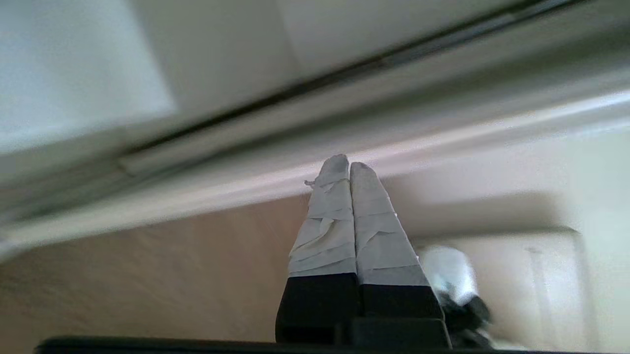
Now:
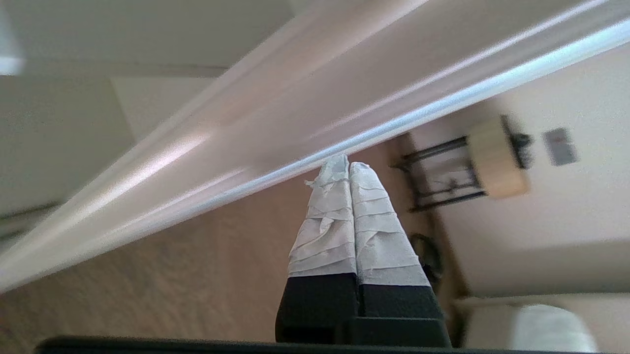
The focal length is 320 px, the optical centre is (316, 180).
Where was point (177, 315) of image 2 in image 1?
[159, 266]
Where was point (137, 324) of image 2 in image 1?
[127, 274]
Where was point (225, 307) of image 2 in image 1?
[197, 258]
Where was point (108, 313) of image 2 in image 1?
[101, 266]
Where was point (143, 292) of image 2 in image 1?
[129, 248]
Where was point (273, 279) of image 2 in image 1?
[234, 233]
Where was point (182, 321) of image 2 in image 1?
[163, 271]
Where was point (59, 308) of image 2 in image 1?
[60, 263]
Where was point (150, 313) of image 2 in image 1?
[136, 265]
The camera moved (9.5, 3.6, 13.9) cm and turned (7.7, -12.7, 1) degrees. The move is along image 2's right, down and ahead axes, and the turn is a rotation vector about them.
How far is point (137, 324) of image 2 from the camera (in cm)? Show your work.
Match in image 1: (127, 274)
Lens distortion: small
With the camera's turn undone = (127, 274) rotated by (-7.7, 12.7, -1) degrees = (208, 314)
Parallax in x = 208 − 137 = 71 px
Pixels from centre = 208 − 316 = -108 px
Depth = (focal length × move right − pixels from centre × move ahead) / parallax = (320 × 9.5 − (-108) × 13.9) / 71 = (3040 − (-1501.2)) / 71 = 4541.2 / 71 = 64.0 cm
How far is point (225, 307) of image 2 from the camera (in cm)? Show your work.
Match in image 1: (197, 258)
Lens distortion: small
With the camera's turn undone = (197, 258) rotated by (-7.7, 12.7, -1) degrees = (271, 301)
Parallax in x = 271 − 225 = 46 px
Pixels from centre = 271 − 316 = -45 px
Depth = (focal length × move right − pixels from centre × move ahead) / parallax = (320 × 9.5 − (-45) × 13.9) / 46 = (3040 − (-625.5)) / 46 = 3665.5 / 46 = 79.7 cm
